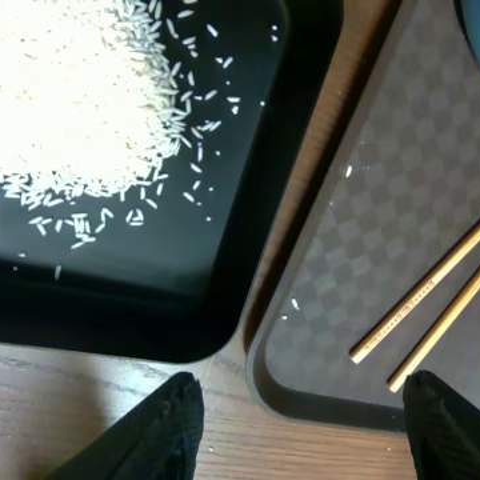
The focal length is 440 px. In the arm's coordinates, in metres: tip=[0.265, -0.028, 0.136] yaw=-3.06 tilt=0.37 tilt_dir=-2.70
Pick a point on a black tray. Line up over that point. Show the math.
Black tray: at (143, 300)
Where the gripper would land: (200, 219)
Gap right in the picture ≈ -0.033 m
Gap up in the picture ≈ -0.042 m
Picture right, in the arm's axes = (cos(yaw), sin(yaw)) = (cos(-3.06), sin(-3.06)) = (-0.997, -0.082)
Picture up, in the arm's axes = (-sin(yaw), cos(yaw)) = (0.082, -0.997)
Move = gap right × picture right + gap up × picture up = -0.033 × (-0.997, -0.082) + (-0.042) × (0.082, -0.997) = (0.029, 0.045) m
Goal = tip + move = (0.265, -0.028) + (0.029, 0.045) = (0.294, 0.017) m
Distance to move = √(0.029² + 0.045²) = 0.054 m
Already lined up (within 0.02 m)? 0.054 ≥ 0.02, so no
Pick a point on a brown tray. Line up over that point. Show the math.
Brown tray: at (439, 148)
Where the gripper would land: (200, 219)
Gap right in the picture ≈ 0.142 m
Gap up in the picture ≈ 0.033 m
Picture right, in the arm's axes = (cos(yaw), sin(yaw)) = (cos(-3.06), sin(-3.06)) = (-0.997, -0.082)
Picture up, in the arm's axes = (-sin(yaw), cos(yaw)) = (0.082, -0.997)
Move = gap right × picture right + gap up × picture up = 0.142 × (-0.997, -0.082) + 0.033 × (0.082, -0.997) = (-0.139, -0.045) m
Goal = tip + move = (0.265, -0.028) + (-0.139, -0.045) = (0.126, -0.073) m
Distance to move = √((-0.139)² + (-0.045)²) = 0.146 m
Already lined up (within 0.02 m)? 0.146 ≥ 0.02, so no
